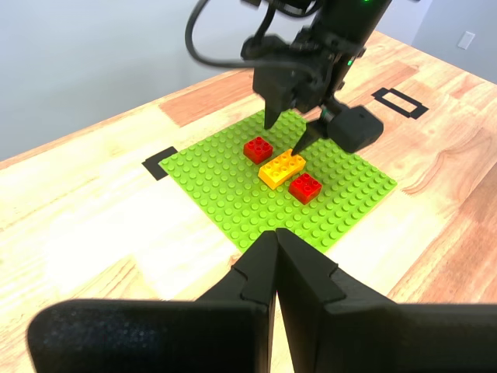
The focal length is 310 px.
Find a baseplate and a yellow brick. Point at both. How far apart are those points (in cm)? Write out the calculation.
Baseplate: pixel (213, 170), depth ≈ 44.4 cm
Yellow brick: pixel (276, 171), depth ≈ 42.3 cm
Gap in the image plane ≈ 9.0 cm
Depth gap = 44.4 - 42.3 = 2.1 cm
Total distance = √(gap in the image plane² + depth gap²) = √(9.0² + 2.1²) = 9.2 cm
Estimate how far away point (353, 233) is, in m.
0.393
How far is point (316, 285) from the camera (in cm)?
6.5
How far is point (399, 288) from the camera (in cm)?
34.9
